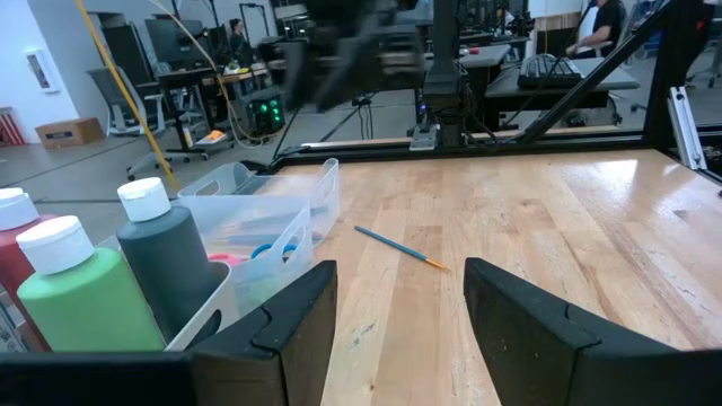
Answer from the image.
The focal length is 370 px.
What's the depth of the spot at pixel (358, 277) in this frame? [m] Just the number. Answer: 0.40
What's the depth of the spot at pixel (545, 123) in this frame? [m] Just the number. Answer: 0.68
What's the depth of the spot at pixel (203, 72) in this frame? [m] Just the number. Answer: 3.74
